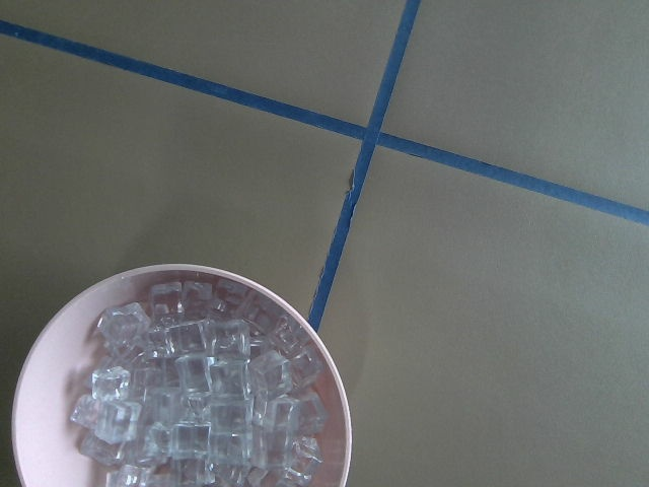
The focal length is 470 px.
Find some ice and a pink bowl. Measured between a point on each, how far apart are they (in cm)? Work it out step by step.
Ice: at (109, 380), depth ≈ 31.1 cm
Pink bowl: at (66, 350), depth ≈ 30.4 cm
Offset in the image plane ≈ 3.3 cm
Depth offset = 31.1 − 30.4 = 0.7 cm
Straight-line distance = √(offset in the image plane² + depth offset²) = √(3.3² + 0.7²) = 3.4 cm
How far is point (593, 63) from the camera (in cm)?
34.9
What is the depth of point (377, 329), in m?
0.364
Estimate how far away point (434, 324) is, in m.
0.362
